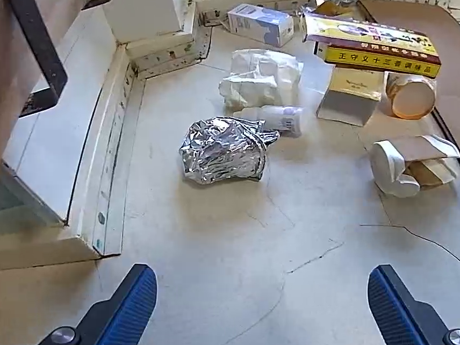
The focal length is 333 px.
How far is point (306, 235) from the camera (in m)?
0.261
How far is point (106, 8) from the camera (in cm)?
33.9
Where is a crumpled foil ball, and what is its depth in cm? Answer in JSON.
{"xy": [225, 150], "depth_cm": 26.8}
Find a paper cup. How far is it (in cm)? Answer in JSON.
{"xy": [412, 91], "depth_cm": 29.2}
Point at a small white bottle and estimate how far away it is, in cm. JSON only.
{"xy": [278, 118], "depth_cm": 30.2}
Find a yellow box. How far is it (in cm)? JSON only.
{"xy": [353, 87], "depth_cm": 29.5}
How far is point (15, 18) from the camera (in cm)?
12.1
